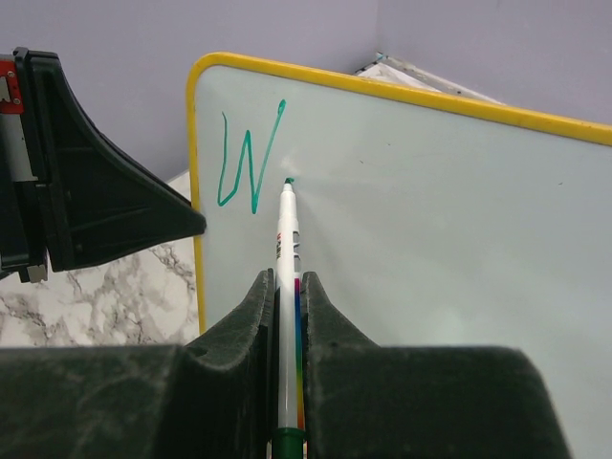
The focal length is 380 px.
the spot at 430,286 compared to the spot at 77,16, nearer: the spot at 430,286
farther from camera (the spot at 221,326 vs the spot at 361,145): the spot at 361,145
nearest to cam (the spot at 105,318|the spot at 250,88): the spot at 250,88
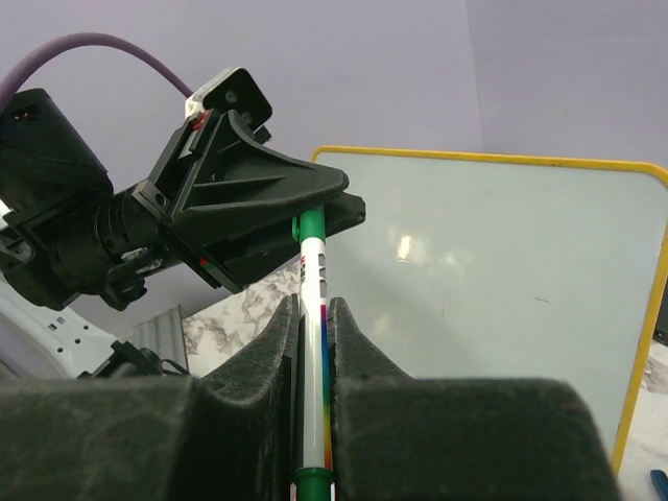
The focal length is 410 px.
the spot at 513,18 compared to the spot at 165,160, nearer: the spot at 165,160
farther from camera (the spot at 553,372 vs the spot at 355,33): the spot at 355,33
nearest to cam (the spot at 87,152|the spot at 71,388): the spot at 71,388
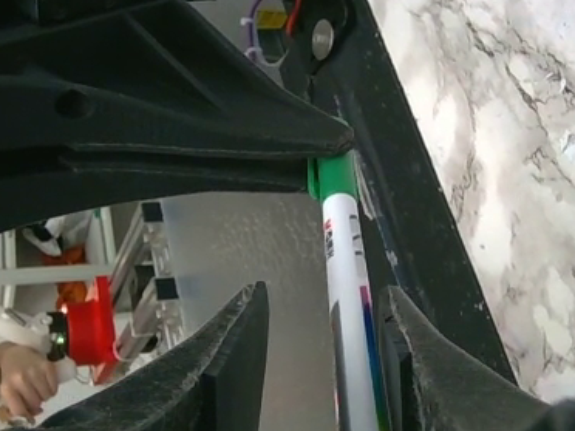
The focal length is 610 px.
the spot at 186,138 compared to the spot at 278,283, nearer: the spot at 186,138
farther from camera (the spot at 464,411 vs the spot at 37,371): the spot at 37,371
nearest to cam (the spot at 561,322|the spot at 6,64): the spot at 6,64
